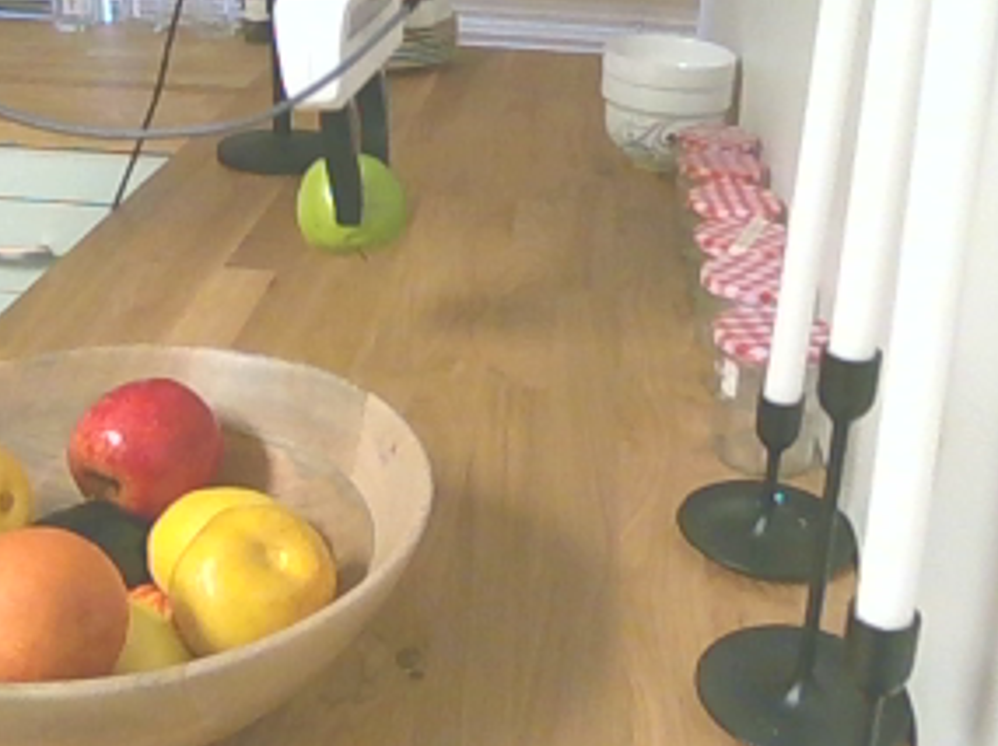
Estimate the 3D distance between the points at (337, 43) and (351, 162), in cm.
10.8
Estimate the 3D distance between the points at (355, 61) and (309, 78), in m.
0.053
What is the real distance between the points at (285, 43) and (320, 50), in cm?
2.4
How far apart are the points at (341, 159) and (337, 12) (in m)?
0.123
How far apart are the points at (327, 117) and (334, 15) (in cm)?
9.2
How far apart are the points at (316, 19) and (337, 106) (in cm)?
7.8
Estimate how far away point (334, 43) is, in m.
0.876
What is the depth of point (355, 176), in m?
0.962
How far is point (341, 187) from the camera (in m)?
0.968
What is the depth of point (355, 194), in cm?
96.9
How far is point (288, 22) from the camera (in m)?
0.879
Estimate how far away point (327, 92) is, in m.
0.885
